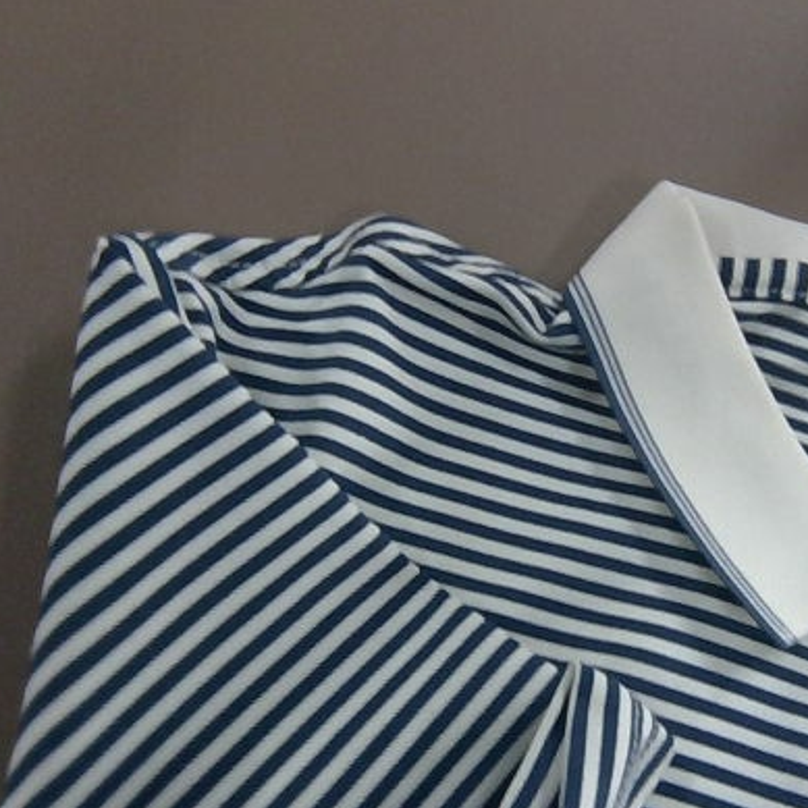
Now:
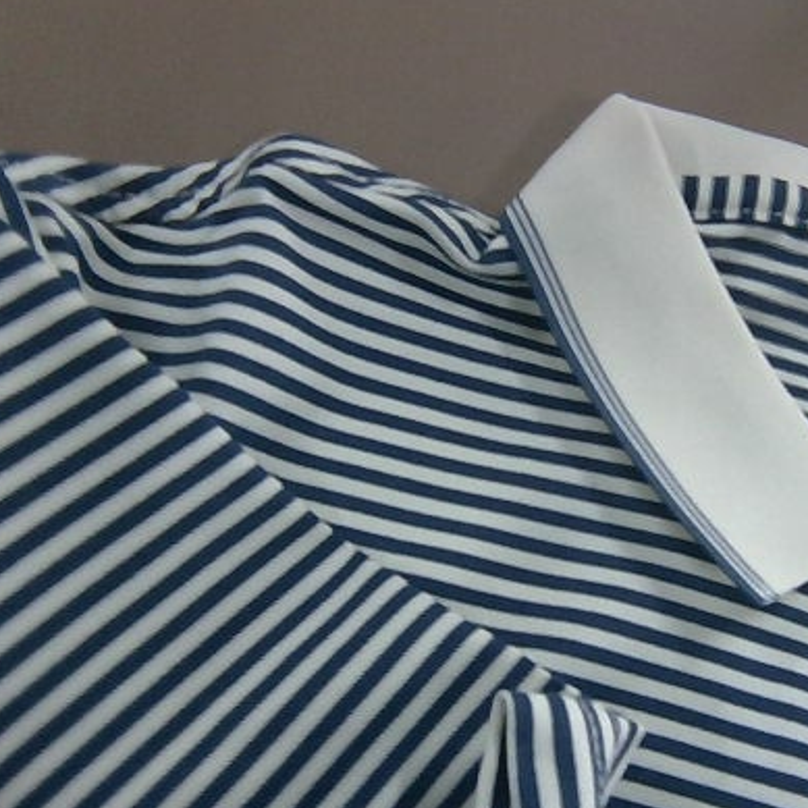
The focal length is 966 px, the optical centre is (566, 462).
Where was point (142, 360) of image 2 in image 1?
[270, 421]
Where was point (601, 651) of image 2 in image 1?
[643, 681]
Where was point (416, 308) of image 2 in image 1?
[491, 372]
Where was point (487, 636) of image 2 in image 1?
[552, 669]
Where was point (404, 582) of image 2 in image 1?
[481, 619]
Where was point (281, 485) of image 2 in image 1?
[379, 529]
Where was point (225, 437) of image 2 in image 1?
[335, 488]
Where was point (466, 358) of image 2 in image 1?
[533, 418]
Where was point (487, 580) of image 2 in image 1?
[548, 617]
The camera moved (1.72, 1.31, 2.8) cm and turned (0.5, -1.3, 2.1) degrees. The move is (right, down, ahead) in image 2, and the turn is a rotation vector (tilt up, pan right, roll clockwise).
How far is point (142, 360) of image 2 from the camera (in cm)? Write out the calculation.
Same point in image 1: (270, 421)
Lens distortion: small
With the camera's turn undone = (270, 421) rotated by (-0.5, 1.3, -2.1) degrees = (293, 440)
Shift in x = 293 - 142 = 151 px
Pixels from centre = 293 - 566 = -273 px
Depth = (focal length * move right - pixels from centre * move ahead) / shift = (966 * 1.72 - (-273) * 2.8) / 151 = (1661.52 - (-764.4)) / 151 = 2425.92 / 151 = 16.1 cm
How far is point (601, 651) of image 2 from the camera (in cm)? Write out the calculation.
Same point in image 1: (643, 681)
Lens distortion: small
With the camera's turn undone = (643, 681) rotated by (-0.5, 1.3, -2.1) degrees = (673, 687)
Shift in x = 673 - 601 = 72 px
Pixels from centre = 673 - 566 = 107 px
Depth = (focal length * move right - pixels from centre * move ahead) / shift = (966 * 1.72 - 107 * 2.8) / 72 = (1661.52 - 299.6) / 72 = 1361.92 / 72 = 18.9 cm
